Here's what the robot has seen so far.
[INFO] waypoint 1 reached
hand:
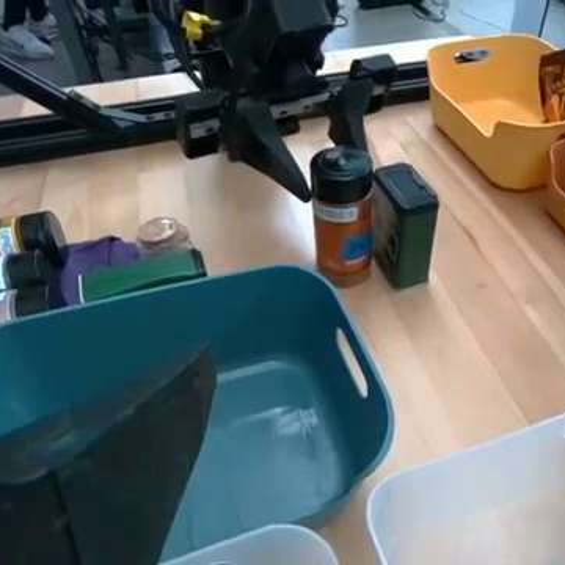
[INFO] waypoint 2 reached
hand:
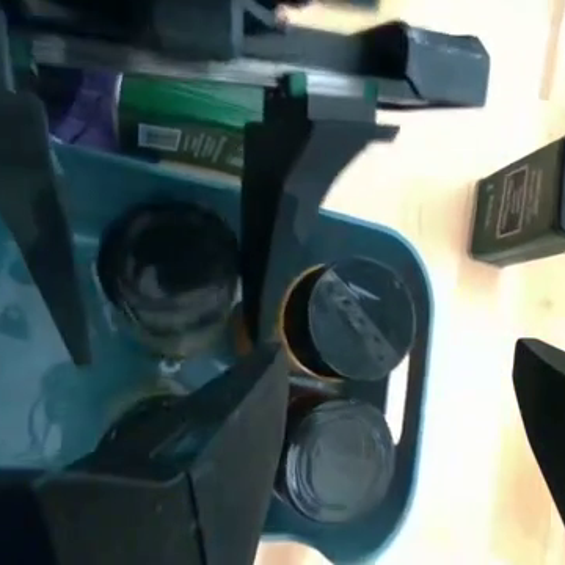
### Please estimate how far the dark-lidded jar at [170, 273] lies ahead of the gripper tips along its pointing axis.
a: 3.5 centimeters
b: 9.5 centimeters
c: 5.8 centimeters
c

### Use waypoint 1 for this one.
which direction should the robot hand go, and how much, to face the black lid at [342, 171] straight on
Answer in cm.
1.6 centimeters left, then 0.5 centimeters up.

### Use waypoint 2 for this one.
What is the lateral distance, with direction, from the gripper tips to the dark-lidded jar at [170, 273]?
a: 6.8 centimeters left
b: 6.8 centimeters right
a

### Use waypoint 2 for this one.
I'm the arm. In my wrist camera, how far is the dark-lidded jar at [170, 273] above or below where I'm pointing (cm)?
0.2 centimeters up.

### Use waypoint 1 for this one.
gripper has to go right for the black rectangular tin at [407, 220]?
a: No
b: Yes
b

